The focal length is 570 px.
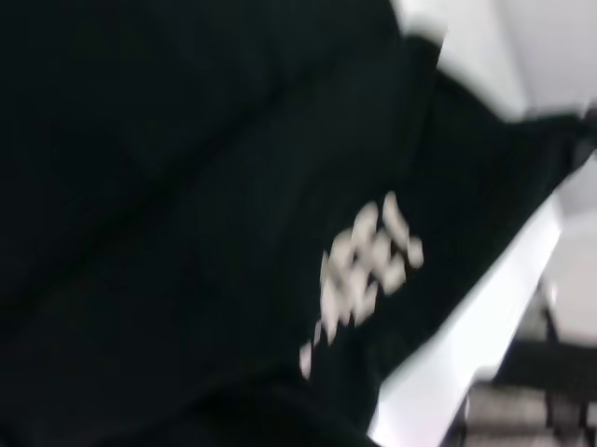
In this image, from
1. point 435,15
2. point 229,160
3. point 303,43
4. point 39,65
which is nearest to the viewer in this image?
point 39,65

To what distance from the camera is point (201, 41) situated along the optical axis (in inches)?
13.50

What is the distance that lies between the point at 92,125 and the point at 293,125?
0.15m

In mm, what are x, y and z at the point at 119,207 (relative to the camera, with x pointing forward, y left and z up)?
(283, 86, 10)

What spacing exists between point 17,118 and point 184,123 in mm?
94

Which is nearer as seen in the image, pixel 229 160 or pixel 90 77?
pixel 90 77

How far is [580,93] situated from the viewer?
29.21 inches

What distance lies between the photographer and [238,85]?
1.192ft

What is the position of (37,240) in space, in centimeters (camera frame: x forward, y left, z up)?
(24.8, 11.0, -0.6)

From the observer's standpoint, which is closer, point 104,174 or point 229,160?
point 104,174

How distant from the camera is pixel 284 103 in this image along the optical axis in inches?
15.45

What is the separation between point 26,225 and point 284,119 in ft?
0.63

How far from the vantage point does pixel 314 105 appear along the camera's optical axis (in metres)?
0.42

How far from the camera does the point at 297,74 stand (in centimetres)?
41.3

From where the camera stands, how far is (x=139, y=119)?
0.982 ft

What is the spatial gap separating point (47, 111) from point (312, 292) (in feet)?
0.66

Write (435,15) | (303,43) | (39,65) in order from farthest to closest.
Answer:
(435,15), (303,43), (39,65)

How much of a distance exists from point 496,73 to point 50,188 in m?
0.67

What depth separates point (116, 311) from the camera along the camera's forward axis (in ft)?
0.88

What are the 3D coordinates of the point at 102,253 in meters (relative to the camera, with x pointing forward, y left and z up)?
(0.270, 0.090, -0.013)

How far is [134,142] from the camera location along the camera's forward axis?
0.967 ft

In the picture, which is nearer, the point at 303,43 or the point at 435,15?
the point at 303,43

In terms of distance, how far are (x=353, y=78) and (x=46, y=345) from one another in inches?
12.52
